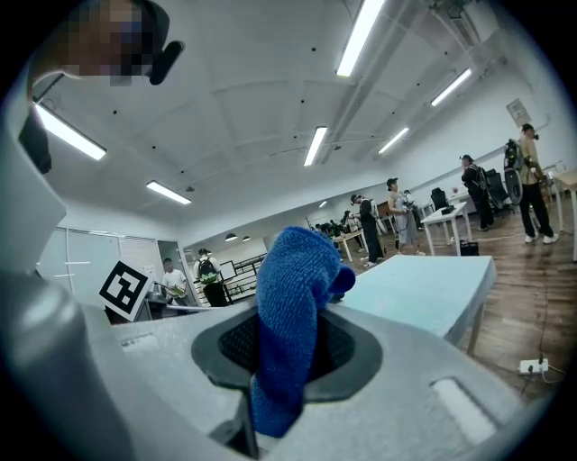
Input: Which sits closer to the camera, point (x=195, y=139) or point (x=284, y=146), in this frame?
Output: point (x=195, y=139)
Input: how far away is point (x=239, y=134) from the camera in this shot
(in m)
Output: 2.41
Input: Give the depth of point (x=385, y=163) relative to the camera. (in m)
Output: 4.39
